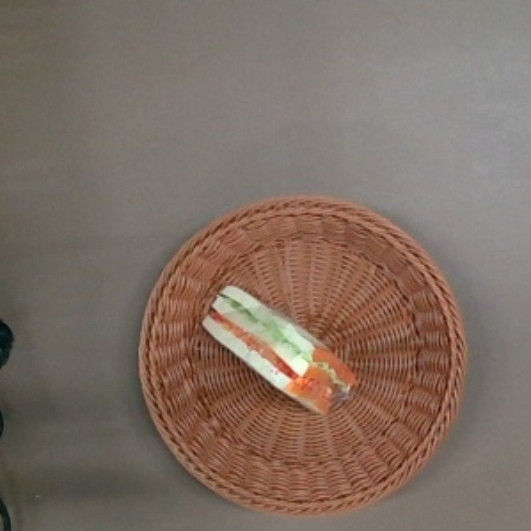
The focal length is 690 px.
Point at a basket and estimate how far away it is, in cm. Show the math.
Pixel: (377, 434)
Edges: (139, 356), (466, 356)
Size in pixels = 466 - 139 = 327 px
True size: about 29.4 cm
Distance = focal length * true size / size in pixels = 690 * 29.4 / 327 = 62.0 cm
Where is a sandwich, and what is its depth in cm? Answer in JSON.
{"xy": [283, 348], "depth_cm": 56.1}
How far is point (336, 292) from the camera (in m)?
0.649
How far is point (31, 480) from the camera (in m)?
0.698
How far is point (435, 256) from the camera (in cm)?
65.8
